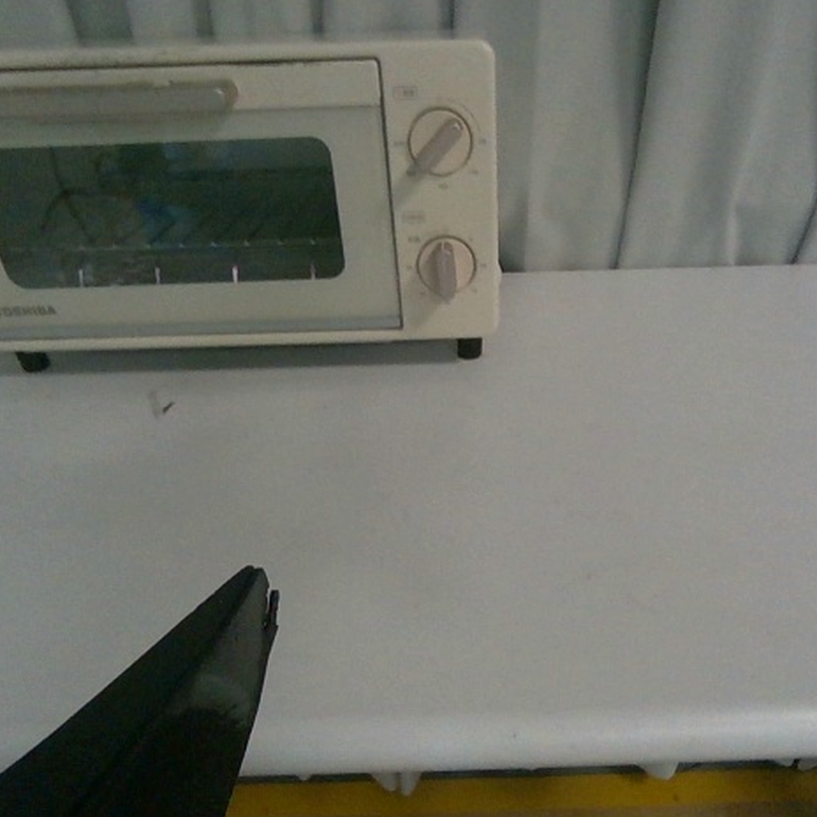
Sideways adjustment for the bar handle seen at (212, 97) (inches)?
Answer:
Around 6.6 inches left.
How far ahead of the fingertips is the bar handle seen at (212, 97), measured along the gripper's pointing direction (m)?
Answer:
I'd say 0.401 metres.
